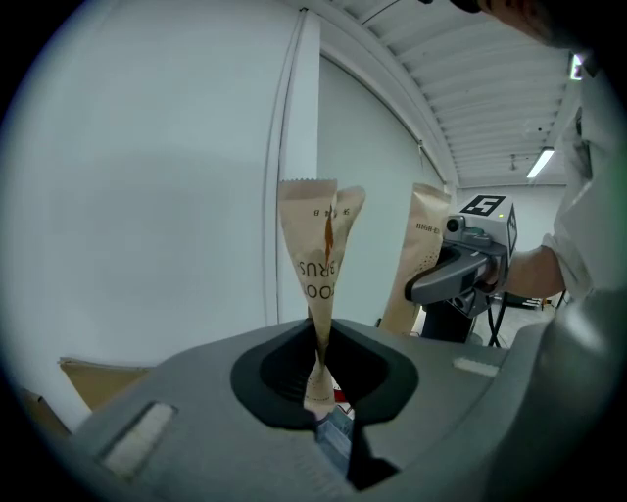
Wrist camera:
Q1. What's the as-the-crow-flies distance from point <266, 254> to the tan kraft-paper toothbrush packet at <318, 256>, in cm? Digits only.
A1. 27.1

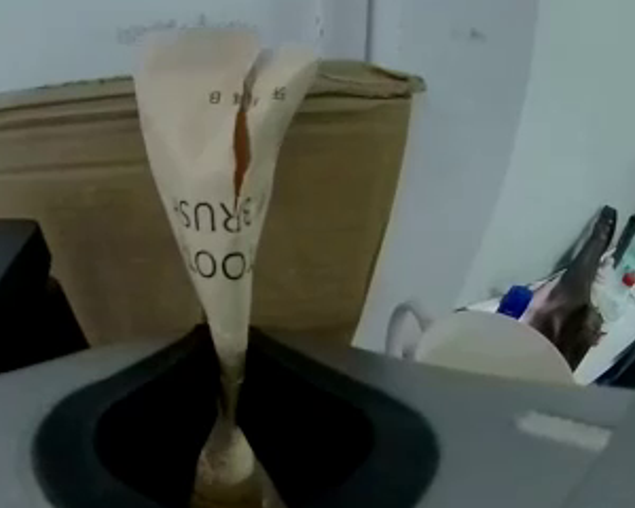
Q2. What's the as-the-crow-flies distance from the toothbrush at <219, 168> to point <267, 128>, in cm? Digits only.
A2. 1.8

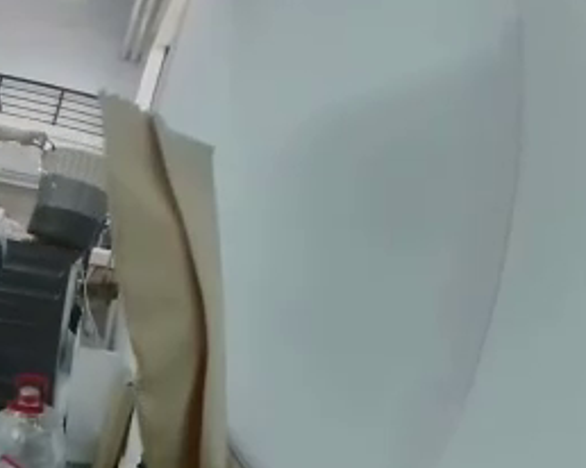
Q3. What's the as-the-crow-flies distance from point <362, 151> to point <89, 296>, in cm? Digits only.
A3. 189.0

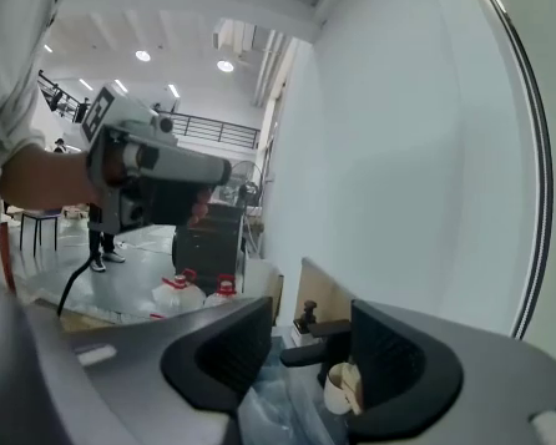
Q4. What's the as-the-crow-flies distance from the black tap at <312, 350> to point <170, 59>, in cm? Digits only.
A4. 894.5

